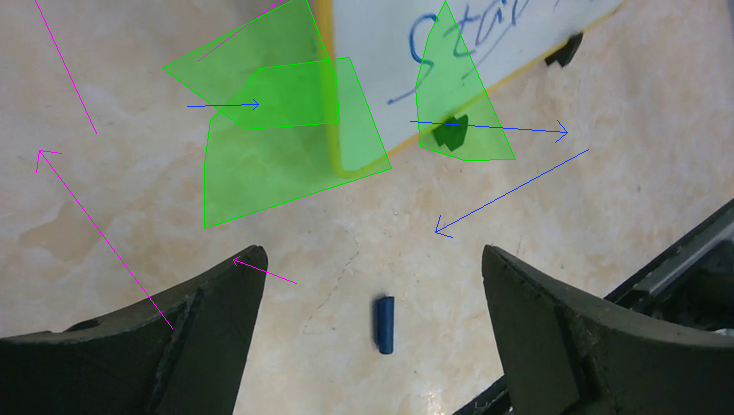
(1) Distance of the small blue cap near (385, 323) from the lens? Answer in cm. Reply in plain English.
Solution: Approximately 27.4 centimetres.
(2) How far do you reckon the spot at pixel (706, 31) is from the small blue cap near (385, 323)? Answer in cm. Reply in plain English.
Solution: Roughly 57.0 centimetres in a straight line.
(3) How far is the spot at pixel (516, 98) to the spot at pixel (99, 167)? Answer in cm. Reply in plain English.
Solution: About 32.4 centimetres.
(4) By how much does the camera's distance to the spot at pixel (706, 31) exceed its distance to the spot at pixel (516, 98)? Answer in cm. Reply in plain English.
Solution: By about 14.3 centimetres.
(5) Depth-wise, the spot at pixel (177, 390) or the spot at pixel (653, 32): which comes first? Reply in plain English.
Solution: It looks like the spot at pixel (177, 390) is nearer.
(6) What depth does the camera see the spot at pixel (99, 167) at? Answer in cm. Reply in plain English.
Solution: Estimated at 21.0 centimetres.
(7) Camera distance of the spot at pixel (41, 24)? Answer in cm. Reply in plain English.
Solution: Estimated at 20.1 centimetres.
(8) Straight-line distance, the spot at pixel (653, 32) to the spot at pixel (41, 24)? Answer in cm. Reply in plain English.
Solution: I'd say 57.1 centimetres.
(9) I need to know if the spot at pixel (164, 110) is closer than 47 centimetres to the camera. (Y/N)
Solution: Y
